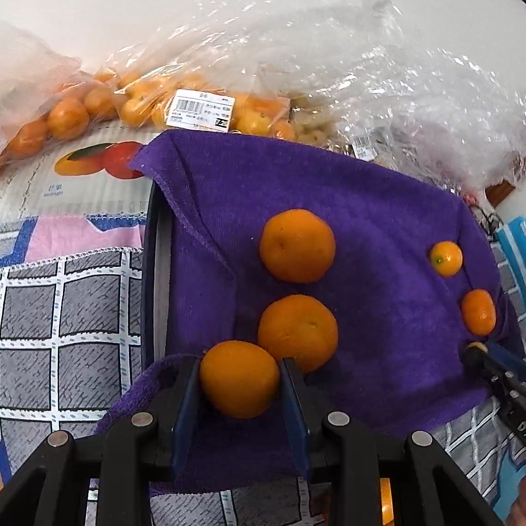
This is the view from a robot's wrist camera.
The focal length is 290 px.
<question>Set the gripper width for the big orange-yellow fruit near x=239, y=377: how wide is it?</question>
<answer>3.2 cm.</answer>
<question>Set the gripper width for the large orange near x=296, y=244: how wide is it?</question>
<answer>4.3 cm.</answer>
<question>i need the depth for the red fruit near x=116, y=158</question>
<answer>19.5 cm.</answer>
